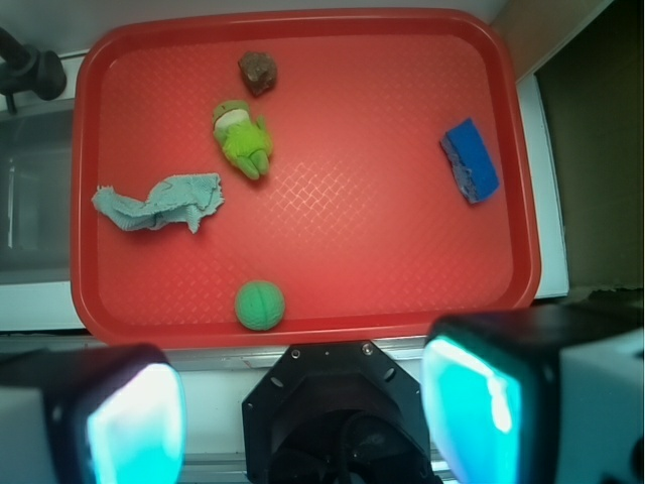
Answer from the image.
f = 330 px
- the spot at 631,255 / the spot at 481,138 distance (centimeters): 15.6
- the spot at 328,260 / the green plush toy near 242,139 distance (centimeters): 12.6
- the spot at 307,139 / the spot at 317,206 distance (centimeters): 6.3
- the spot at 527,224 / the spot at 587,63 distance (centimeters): 14.8
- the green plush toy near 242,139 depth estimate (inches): 10.9
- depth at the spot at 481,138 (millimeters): 292
